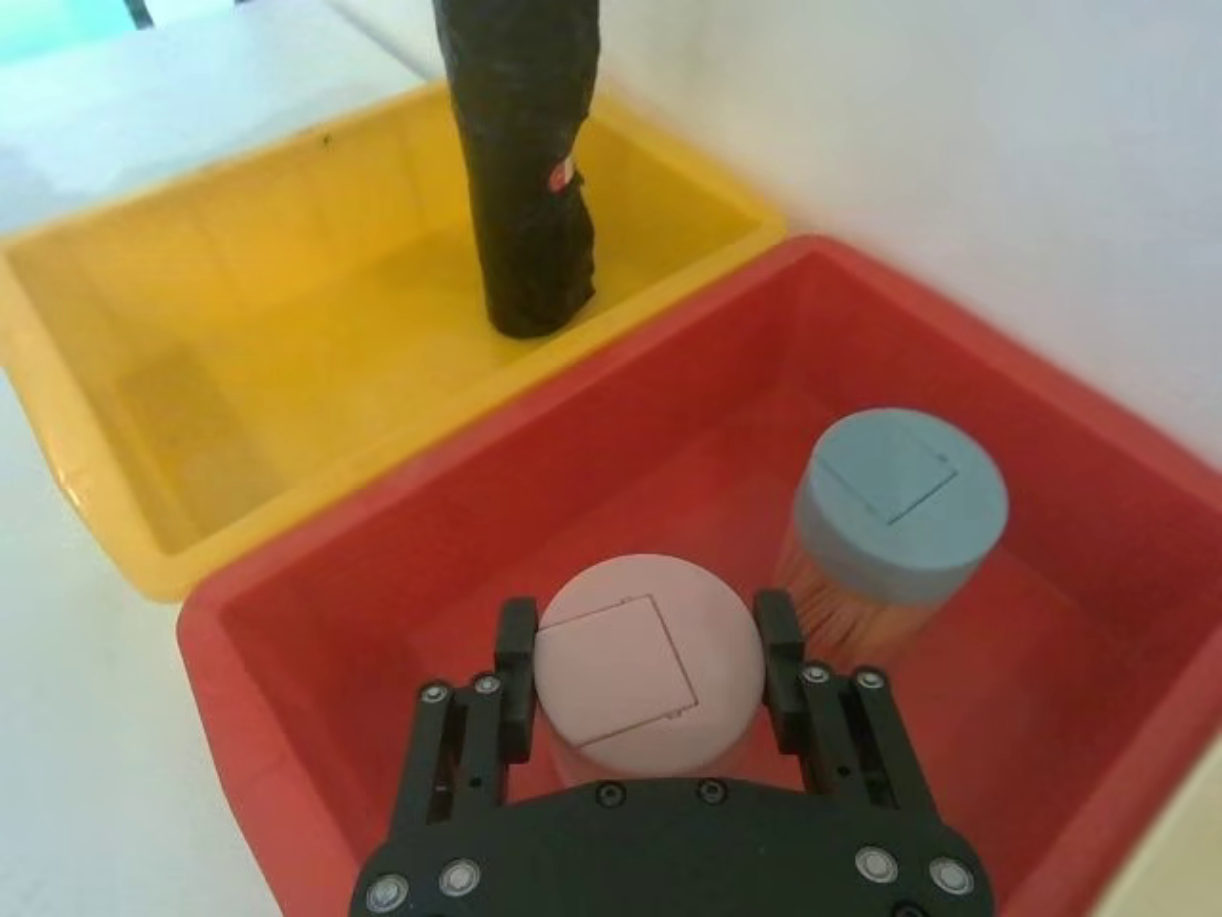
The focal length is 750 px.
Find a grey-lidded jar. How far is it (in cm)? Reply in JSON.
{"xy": [898, 497], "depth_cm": 17.0}
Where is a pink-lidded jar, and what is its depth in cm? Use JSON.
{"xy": [640, 669], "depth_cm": 15.3}
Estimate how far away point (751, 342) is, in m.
0.265
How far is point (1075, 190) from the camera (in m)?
0.192
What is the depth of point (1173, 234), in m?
0.178
